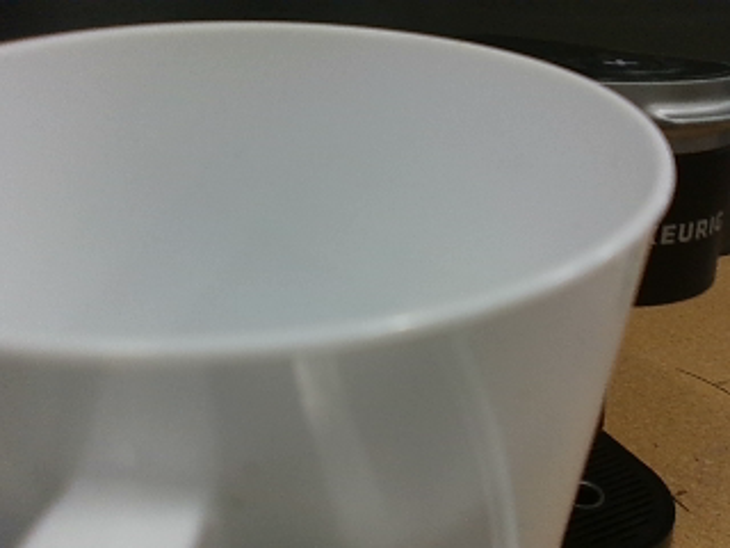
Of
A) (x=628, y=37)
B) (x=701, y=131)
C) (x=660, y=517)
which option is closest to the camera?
(x=701, y=131)

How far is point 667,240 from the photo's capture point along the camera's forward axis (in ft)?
1.139

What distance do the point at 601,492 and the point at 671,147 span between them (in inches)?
10.21

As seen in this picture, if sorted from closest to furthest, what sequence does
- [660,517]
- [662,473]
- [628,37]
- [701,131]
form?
[701,131], [660,517], [662,473], [628,37]

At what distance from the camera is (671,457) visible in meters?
0.557

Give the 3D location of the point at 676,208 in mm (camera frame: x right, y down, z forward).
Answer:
(146, -31, 342)

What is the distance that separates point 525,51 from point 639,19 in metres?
0.333

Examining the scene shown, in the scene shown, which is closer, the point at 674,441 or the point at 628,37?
the point at 674,441

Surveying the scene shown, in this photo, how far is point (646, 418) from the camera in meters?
0.605

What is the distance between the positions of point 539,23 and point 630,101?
40.6 cm

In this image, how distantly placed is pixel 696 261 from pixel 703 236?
13mm

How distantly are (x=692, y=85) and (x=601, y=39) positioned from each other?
0.425m

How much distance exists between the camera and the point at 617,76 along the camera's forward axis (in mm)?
331

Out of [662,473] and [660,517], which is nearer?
[660,517]

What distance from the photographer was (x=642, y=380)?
26.01 inches

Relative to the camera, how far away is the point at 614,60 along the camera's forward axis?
0.378m

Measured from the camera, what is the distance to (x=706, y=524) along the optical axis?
490 millimetres

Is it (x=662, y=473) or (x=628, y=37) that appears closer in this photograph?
(x=662, y=473)

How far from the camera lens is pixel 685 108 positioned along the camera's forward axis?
0.318 metres

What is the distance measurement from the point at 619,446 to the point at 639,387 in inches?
5.69

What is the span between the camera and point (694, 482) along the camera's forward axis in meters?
0.529

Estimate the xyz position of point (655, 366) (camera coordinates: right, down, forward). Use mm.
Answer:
(271, 90, 681)

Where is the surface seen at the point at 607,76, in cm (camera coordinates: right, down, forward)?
(11.0, -9.4, 33.5)
